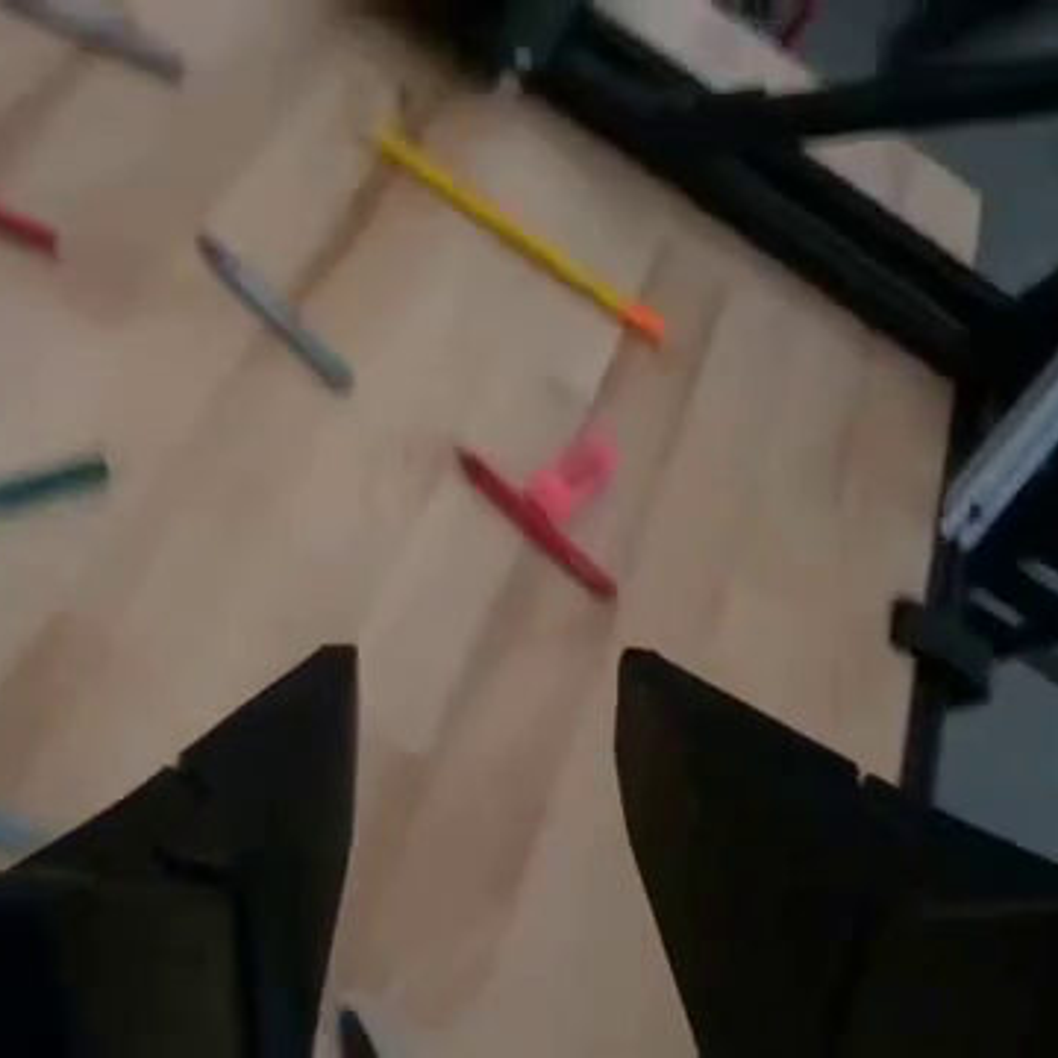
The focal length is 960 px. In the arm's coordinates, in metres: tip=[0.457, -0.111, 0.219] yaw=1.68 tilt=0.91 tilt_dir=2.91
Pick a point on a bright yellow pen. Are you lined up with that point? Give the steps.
Bright yellow pen: at (636, 318)
Where the gripper would land if it went straight down: (156, 917)
Error right in the picture ≈ 0.195 m
Error up in the picture ≈ 0.281 m
Picture right, in the arm's axes = (cos(yaw), sin(yaw)) = (cos(1.68), sin(1.68)) = (-0.109, 0.994)
Picture up, in the arm's axes = (-sin(yaw), cos(yaw)) = (-0.994, -0.109)
Move = error right × picture right + error up × picture up = 0.195 × (-0.109, 0.994) + 0.281 × (-0.994, -0.109) = (-0.301, 0.163) m
New position = tip + move = (0.457, -0.111) + (-0.301, 0.163) = (0.156, 0.052) m
Length of the move = √((-0.301)² + 0.163²) = 0.342 m
Lined up (within 0.02 m)? 0.342 ≥ 0.02, so no
